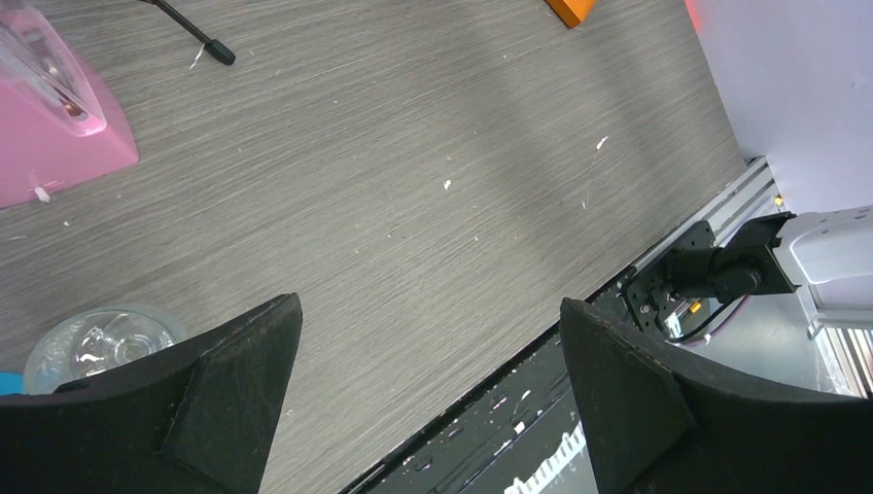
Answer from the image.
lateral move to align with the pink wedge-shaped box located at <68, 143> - left by 21.6 cm
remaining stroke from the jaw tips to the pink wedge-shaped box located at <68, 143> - 13.6 cm
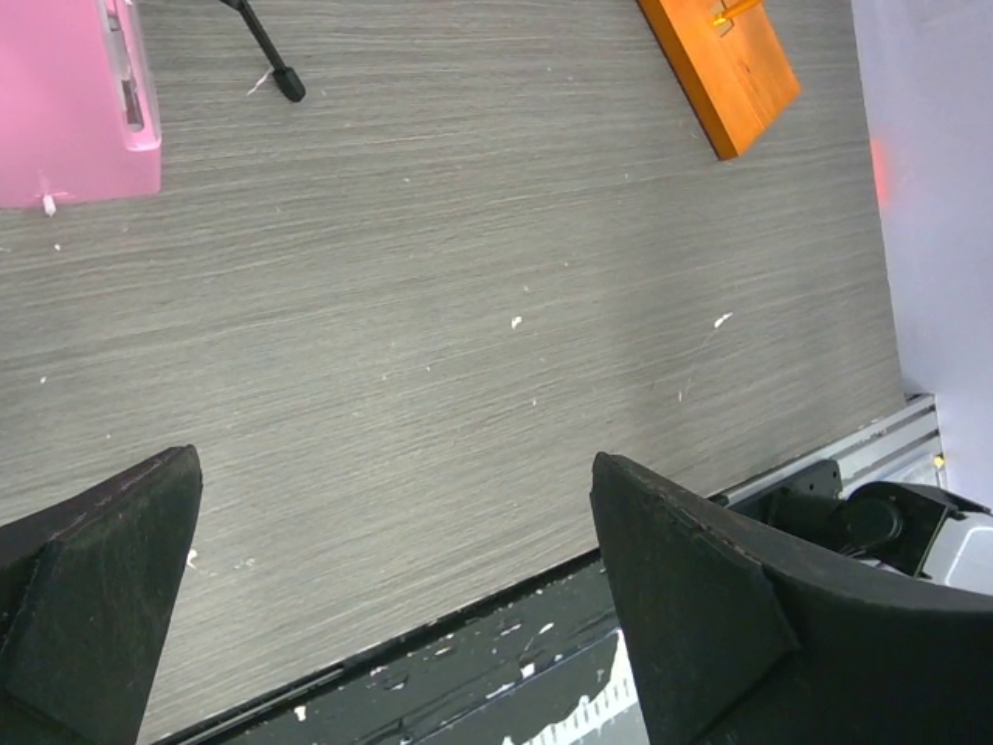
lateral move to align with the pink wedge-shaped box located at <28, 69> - left by 13.2 cm
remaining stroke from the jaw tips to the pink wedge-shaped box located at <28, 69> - 15.7 cm
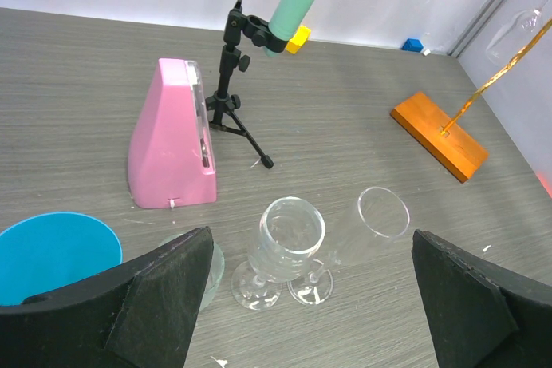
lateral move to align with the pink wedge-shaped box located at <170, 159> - left by 16.7 cm
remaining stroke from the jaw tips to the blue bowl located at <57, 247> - 6.8 cm
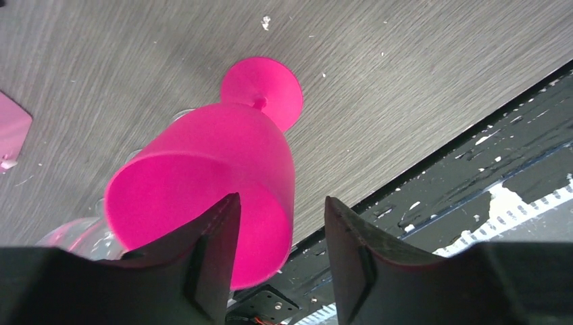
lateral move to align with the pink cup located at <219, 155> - left by 2.2 cm
